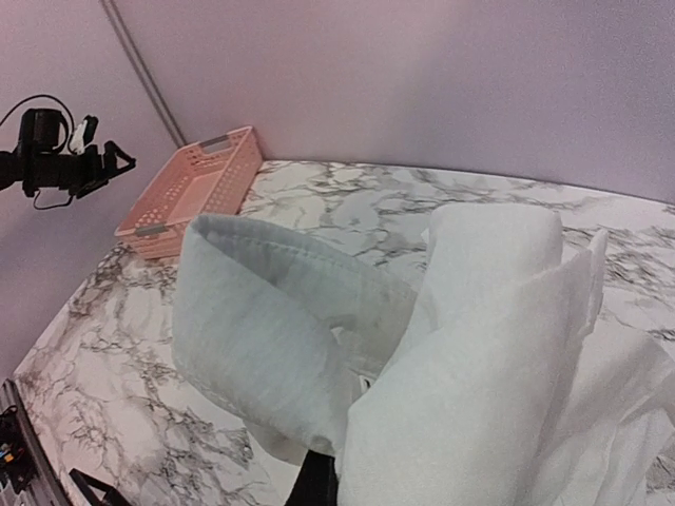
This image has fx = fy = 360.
Determine whether the surface at (425, 124) is positioned farther from the camera than the surface at (287, 98). Nope.
So how far is the surface at (426, 65) from the surface at (425, 124)? I need it in inches. About 3.9 inches.
In terms of depth, which comes first from the camera: the surface at (62, 442) or the surface at (181, 483)? The surface at (181, 483) sits closer.
Distance from the surface at (434, 30) to the surface at (181, 483)? I need it in inches. Straight line: 24.2 inches.
